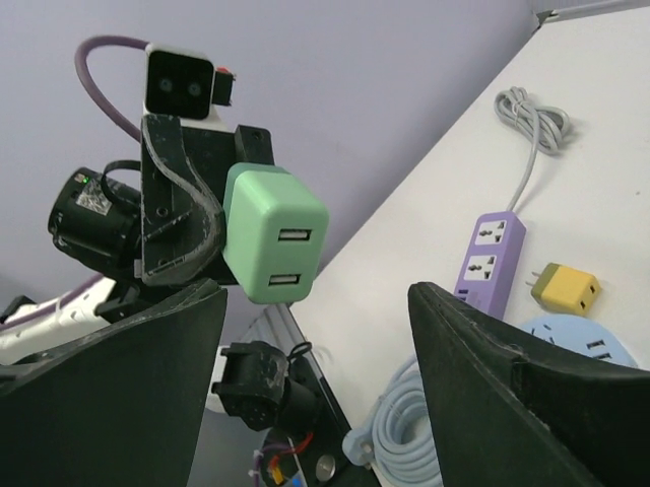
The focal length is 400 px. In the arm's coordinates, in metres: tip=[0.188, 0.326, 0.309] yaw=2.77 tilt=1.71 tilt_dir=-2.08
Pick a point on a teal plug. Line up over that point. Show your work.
Teal plug: at (276, 222)
Spot straight below the gripper: (315, 290)
Gap right in the picture ~ 0.010 m, after correcting for the viewing angle (in raw pixels, the point is left of the landing spot)
Gap up in the picture ~ 0.003 m
Picture right, in the arm's axes = (cos(yaw), sin(yaw)) = (cos(2.77), sin(2.77)) = (-0.932, 0.363)
Picture up, in the arm's axes = (-sin(yaw), cos(yaw)) = (-0.363, -0.932)
Move = gap right * picture right + gap up * picture up = 0.010 * (-0.932, 0.363) + 0.003 * (-0.363, -0.932) = (-0.010, 0.001) m
New position = tip + move = (0.188, 0.326) + (-0.010, 0.001) = (0.178, 0.327) m
Length of the move = sqrt((-0.010)**2 + 0.001**2) = 0.010 m
Lined up before the move (within 0.02 m)? 0.010 < 0.02, so yes
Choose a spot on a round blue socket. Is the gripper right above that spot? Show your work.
Round blue socket: at (581, 335)
Spot straight below the gripper: (315, 290)
Gap right in the picture ~ 0.053 m
Gap up in the picture ~ 0.107 m, after correcting for the viewing angle (in raw pixels, the point is below the landing spot)
Picture right, in the arm's axes = (cos(yaw), sin(yaw)) = (cos(2.77), sin(2.77)) = (-0.932, 0.363)
Picture up, in the arm's axes = (-sin(yaw), cos(yaw)) = (-0.363, -0.932)
Move = gap right * picture right + gap up * picture up = 0.053 * (-0.932, 0.363) + 0.107 * (-0.363, -0.932) = (-0.088, -0.080) m
New position = tip + move = (0.188, 0.326) + (-0.088, -0.080) = (0.100, 0.246) m
Length of the move = sqrt((-0.088)**2 + (-0.080)**2) = 0.119 m
Lined up (within 0.02 m)? 0.119 >= 0.02, so no
